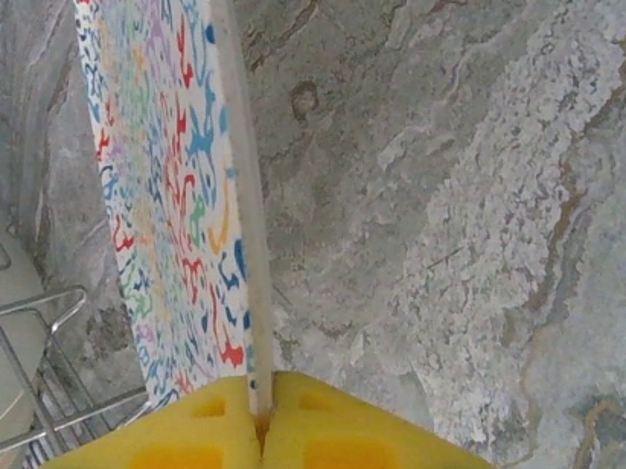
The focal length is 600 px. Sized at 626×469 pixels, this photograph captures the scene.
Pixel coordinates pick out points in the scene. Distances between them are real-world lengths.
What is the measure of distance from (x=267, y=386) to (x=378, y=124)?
0.368ft

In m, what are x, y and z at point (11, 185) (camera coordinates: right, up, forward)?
(-0.214, 0.035, 0.403)

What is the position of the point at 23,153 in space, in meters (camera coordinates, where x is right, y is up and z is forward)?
(-0.190, 0.053, 0.371)

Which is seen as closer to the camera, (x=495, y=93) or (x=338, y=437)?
(x=338, y=437)

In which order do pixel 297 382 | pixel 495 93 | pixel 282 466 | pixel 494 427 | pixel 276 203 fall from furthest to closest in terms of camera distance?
pixel 276 203, pixel 494 427, pixel 495 93, pixel 297 382, pixel 282 466

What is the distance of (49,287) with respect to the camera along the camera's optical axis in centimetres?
40.1

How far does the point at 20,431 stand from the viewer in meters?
0.33

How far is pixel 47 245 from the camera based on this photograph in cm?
38.4

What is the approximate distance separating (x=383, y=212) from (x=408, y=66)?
0.148 feet

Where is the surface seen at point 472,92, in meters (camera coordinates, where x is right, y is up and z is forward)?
(0.040, 0.036, 0.153)

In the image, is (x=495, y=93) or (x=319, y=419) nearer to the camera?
(x=319, y=419)

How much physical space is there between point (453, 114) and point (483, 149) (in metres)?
0.01

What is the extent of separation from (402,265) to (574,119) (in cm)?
6.7

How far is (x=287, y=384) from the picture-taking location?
89 mm

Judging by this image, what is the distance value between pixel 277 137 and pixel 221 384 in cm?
13.1

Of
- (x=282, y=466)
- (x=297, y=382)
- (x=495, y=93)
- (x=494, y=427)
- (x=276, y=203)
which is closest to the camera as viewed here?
(x=282, y=466)

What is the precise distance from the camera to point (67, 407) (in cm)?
44.2

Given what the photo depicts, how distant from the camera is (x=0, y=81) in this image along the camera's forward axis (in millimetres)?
366

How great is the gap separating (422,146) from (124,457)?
12.3 cm

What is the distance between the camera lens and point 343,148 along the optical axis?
0.614ft

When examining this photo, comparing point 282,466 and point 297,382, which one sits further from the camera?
point 297,382

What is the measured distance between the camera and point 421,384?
195 millimetres

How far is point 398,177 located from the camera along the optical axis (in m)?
0.18
